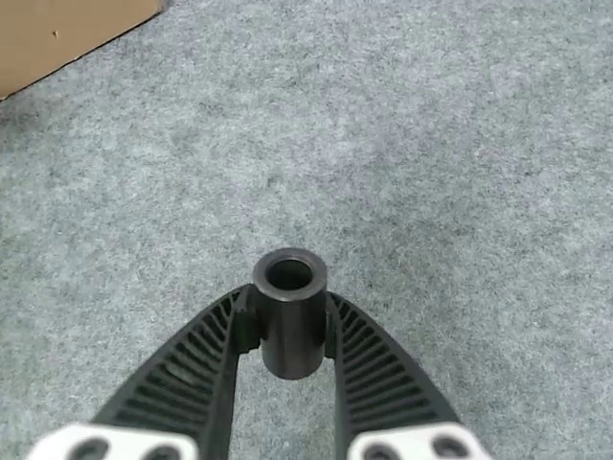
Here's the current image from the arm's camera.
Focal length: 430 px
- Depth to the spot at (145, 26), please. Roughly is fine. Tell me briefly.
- Depth: 29 centimetres.
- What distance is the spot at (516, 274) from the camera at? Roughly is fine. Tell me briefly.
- Roughly 23 centimetres from the viewpoint.
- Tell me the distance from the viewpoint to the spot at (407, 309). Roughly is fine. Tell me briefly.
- I'd say 23 centimetres.
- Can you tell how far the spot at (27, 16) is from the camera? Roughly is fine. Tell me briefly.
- The camera is 24 centimetres from the spot at (27, 16).
